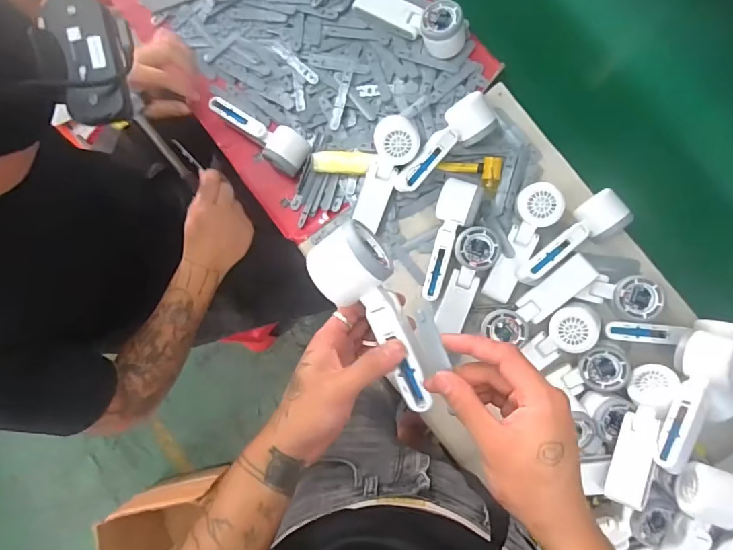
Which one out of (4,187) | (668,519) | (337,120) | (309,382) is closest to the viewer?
(309,382)

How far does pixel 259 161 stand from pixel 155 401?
1.234ft

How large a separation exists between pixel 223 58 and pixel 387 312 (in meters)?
0.572

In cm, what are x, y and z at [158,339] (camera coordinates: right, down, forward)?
(-28.1, 8.8, 62.9)

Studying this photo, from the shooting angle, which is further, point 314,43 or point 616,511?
point 314,43

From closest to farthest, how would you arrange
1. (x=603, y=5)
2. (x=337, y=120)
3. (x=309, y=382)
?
1. (x=309, y=382)
2. (x=337, y=120)
3. (x=603, y=5)

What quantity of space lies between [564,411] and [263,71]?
642 millimetres

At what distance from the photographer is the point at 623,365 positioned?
1.884 ft

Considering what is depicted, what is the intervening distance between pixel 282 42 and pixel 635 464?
74.0cm

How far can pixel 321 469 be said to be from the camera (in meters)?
0.589

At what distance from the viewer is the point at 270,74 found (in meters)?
0.715

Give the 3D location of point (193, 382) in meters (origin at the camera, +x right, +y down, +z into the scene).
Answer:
(-0.575, 0.356, 1.545)

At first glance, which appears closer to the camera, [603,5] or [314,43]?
[314,43]

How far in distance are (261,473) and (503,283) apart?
16.03 inches

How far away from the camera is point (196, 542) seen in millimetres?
354

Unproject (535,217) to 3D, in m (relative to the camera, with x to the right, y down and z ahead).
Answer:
(0.221, -0.075, 0.609)

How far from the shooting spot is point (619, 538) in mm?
569

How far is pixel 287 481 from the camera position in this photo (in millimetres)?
387

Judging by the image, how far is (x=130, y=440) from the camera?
1.533 m

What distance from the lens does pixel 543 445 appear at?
31.4cm

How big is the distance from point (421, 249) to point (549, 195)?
0.186m

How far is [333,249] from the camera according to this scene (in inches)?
15.23

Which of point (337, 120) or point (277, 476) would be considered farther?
point (337, 120)
